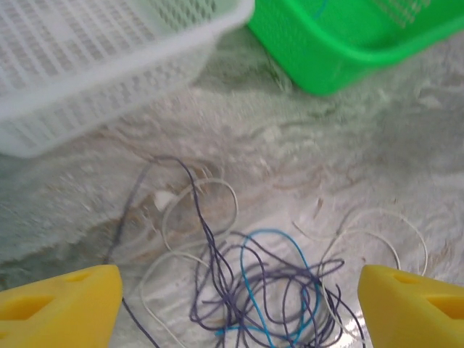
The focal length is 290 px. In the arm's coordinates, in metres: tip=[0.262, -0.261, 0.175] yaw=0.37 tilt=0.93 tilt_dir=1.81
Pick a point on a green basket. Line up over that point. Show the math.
Green basket: pixel (328, 43)
Where the gripper would land: (206, 303)
Gap right in the picture: about 0.085 m
Gap up in the picture: about 0.194 m
Picture right, in the arm's axes = (cos(yaw), sin(yaw)) = (cos(0.37), sin(0.37)) = (0.932, 0.362)
Picture up, in the arm's axes = (-sin(yaw), cos(yaw)) = (-0.362, 0.932)
Move = gap right * picture right + gap up * picture up = 0.085 * (0.932, 0.362) + 0.194 * (-0.362, 0.932) = (0.009, 0.212) m
Goal = tip + move = (0.262, -0.261) + (0.009, 0.212) = (0.271, -0.049) m
Length of the move = sqrt(0.009^2 + 0.212^2) = 0.212 m
Lined up before moving (within 0.02 m)? 0.212 >= 0.02, so no
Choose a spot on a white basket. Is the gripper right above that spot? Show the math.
White basket: pixel (83, 61)
Where the gripper would land: (206, 303)
Gap right in the picture: about -0.142 m
Gap up in the picture: about 0.228 m
Picture right, in the arm's axes = (cos(yaw), sin(yaw)) = (cos(0.37), sin(0.37)) = (0.932, 0.362)
Picture up, in the arm's axes = (-sin(yaw), cos(yaw)) = (-0.362, 0.932)
Move = gap right * picture right + gap up * picture up = -0.142 * (0.932, 0.362) + 0.228 * (-0.362, 0.932) = (-0.215, 0.161) m
Goal = tip + move = (0.262, -0.261) + (-0.215, 0.161) = (0.047, -0.100) m
Length of the move = sqrt((-0.215)^2 + 0.161^2) = 0.269 m
Lined up (within 0.02 m)? 0.269 >= 0.02, so no
